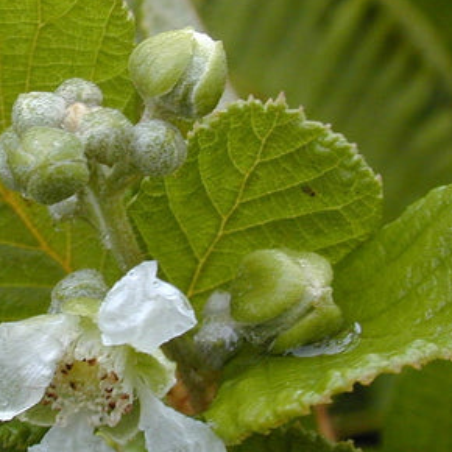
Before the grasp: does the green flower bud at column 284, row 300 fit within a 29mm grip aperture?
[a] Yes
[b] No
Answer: a
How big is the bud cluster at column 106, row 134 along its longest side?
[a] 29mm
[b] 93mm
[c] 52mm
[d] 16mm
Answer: a
